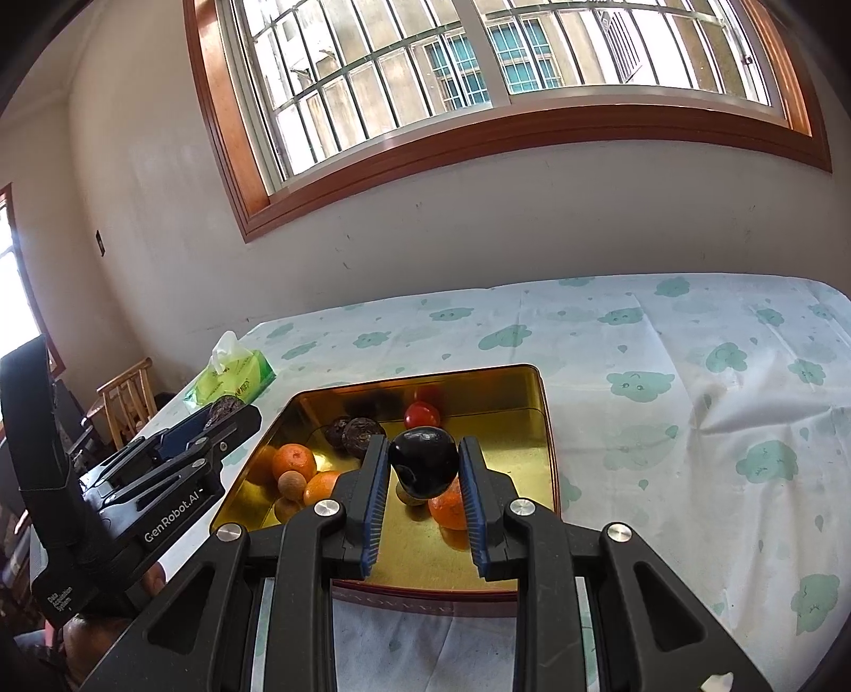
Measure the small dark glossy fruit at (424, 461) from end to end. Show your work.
Physical size ~ 2.3 cm
Opposite edges: (397, 474), (456, 446)
Apparent size = sqrt((456 - 397)**2 + (474 - 446)**2) = 65 px
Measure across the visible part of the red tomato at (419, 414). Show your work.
Physical size ~ 2.9 cm
Opposite edges: (405, 415), (439, 413)
Apparent size = sqrt((439 - 405)**2 + (415 - 413)**2) = 34 px
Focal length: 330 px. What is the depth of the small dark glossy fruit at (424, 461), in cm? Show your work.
Distance from the camera = focal length * physical size / apparent size = 330 * 2.3 / 65 = 11.7 cm
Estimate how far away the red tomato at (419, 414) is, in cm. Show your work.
Distance from the camera = focal length * physical size / apparent size = 330 * 2.9 / 34 = 28.1 cm
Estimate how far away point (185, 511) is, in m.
0.098
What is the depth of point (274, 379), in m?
0.479
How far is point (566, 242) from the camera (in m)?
0.542
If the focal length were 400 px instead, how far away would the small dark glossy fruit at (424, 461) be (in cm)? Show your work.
Distance from the camera = focal length * physical size / apparent size = 400 * 2.3 / 65 = 14.2 cm
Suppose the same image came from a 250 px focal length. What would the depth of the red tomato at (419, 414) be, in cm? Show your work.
Distance from the camera = focal length * physical size / apparent size = 250 * 2.9 / 34 = 21.3 cm
